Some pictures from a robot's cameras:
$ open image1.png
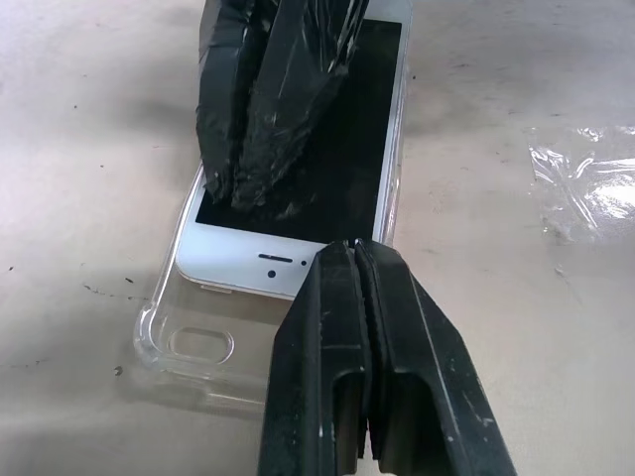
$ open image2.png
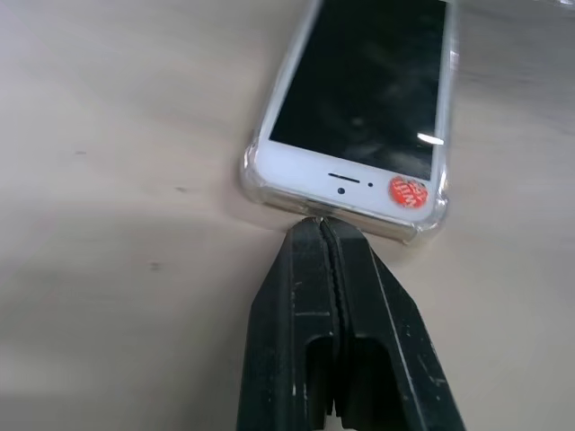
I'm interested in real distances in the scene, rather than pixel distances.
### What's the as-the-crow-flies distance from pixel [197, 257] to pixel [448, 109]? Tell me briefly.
About 3.7 inches apart.

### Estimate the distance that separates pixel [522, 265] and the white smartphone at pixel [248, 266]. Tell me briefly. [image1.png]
roughly 2.9 inches

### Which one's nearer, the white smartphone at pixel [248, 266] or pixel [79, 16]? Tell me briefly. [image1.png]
The white smartphone at pixel [248, 266].

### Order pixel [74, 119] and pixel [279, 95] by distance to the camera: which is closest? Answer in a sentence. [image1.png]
The closer one is pixel [279, 95].

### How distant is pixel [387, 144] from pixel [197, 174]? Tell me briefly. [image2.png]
roughly 2.3 inches

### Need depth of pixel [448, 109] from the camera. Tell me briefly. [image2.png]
About 4.6 inches from the camera.

